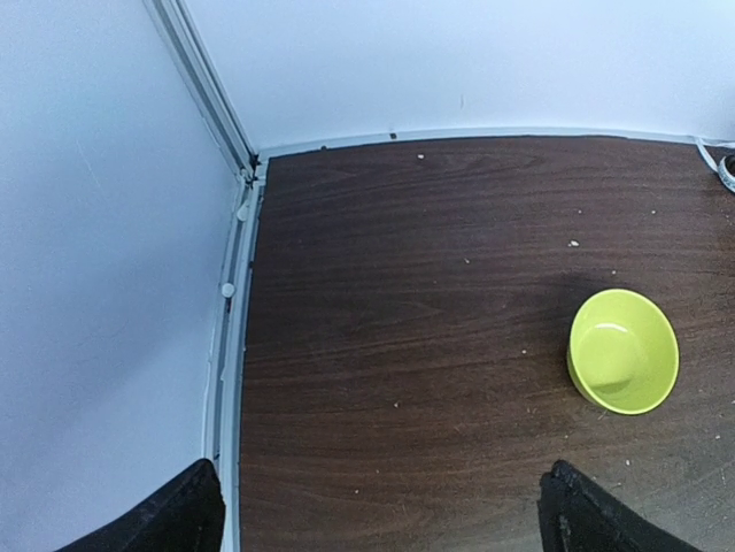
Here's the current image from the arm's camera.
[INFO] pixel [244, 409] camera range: 349 mm
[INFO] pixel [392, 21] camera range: 353 mm
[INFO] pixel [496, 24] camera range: 350 mm
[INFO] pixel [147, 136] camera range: 311 mm
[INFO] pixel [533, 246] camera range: 393 mm
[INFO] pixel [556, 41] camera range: 361 mm
